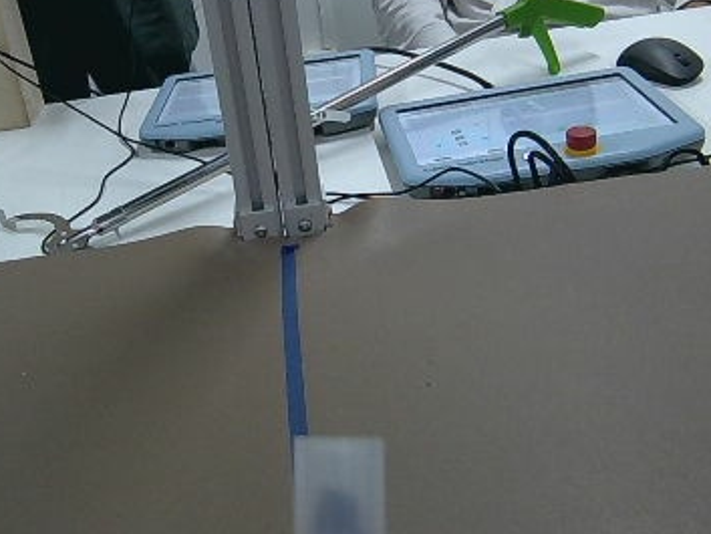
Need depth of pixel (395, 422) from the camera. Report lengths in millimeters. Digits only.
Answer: 506
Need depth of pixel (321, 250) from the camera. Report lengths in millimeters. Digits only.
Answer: 669
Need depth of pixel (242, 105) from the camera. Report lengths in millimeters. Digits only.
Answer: 624
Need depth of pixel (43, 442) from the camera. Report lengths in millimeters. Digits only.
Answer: 516
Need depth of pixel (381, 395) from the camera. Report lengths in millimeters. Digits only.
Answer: 525
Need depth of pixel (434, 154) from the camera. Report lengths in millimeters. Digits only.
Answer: 971
